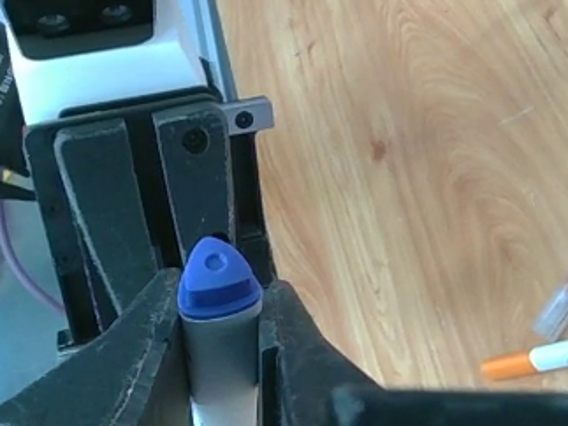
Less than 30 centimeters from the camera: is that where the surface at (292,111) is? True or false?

False

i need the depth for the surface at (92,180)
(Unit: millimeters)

219

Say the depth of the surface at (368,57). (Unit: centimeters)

57

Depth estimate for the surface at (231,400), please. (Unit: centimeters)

14

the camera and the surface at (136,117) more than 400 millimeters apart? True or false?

False

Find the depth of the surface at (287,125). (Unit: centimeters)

61

